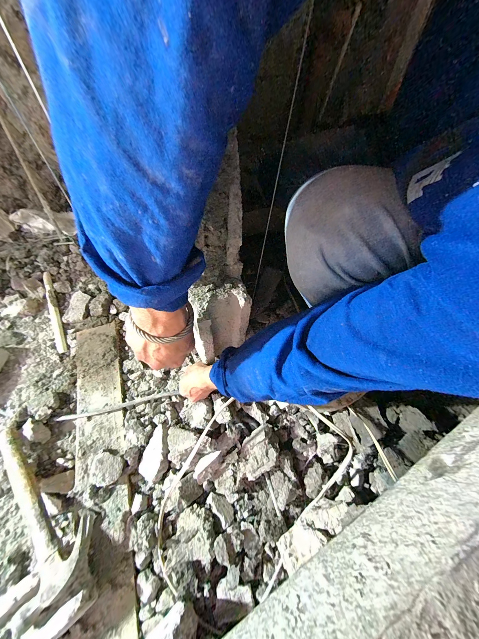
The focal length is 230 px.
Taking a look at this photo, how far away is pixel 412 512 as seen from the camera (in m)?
0.09

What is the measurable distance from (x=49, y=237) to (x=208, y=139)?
0.93 metres

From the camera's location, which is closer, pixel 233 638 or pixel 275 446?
pixel 233 638

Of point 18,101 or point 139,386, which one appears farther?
point 18,101

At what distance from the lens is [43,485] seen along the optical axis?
18.08 inches

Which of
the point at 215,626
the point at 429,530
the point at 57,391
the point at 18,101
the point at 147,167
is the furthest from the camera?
the point at 18,101

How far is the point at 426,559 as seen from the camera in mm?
73

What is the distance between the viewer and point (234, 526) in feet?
1.41

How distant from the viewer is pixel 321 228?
21.4cm

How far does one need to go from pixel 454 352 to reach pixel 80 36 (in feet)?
0.77

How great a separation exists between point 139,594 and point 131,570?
34 mm

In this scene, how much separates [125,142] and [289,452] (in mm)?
545

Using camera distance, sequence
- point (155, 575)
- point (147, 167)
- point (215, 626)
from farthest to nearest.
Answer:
1. point (155, 575)
2. point (215, 626)
3. point (147, 167)

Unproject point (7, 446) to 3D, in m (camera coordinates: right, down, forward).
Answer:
(-0.480, 0.262, 0.478)

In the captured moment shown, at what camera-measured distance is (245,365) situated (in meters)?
0.31

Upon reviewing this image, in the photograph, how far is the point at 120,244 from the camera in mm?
150

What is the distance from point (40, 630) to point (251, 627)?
1.654 ft

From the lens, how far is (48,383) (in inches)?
22.68

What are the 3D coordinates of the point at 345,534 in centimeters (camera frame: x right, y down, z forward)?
(4.8, 9.7, 10.4)

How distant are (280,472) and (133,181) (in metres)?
0.53

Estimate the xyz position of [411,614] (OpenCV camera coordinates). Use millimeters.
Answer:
(47, 80, 63)

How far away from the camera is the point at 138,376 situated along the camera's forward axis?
58.6cm

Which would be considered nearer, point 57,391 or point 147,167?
point 147,167
